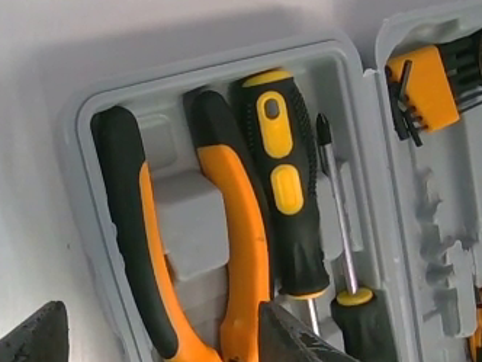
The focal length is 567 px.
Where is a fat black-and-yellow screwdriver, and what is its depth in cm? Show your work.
Pixel: (279, 173)
Edge pixels: (265, 72), (316, 299)
Size in the image = sqrt((316 - 265)^2 + (299 - 72)^2) = 233 px
True size ≈ 8.5 cm
Distance = focal length * true size / size in the image = 567 * 8.5 / 233 = 20.7 cm
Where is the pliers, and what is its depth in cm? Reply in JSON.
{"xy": [241, 246], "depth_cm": 19.9}
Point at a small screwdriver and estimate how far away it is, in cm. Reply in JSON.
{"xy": [362, 319], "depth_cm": 23.0}
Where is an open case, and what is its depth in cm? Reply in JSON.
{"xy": [195, 228], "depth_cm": 19.1}
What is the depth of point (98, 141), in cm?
17.5
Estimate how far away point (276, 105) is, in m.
0.195
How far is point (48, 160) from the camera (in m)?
0.185
